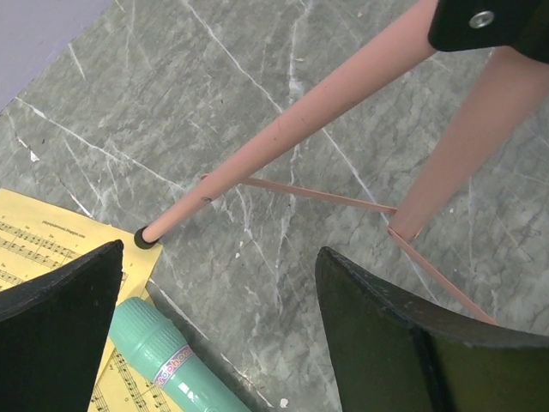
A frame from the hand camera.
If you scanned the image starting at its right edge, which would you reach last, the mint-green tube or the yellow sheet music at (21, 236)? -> the yellow sheet music
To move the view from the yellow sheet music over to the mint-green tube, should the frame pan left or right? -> right
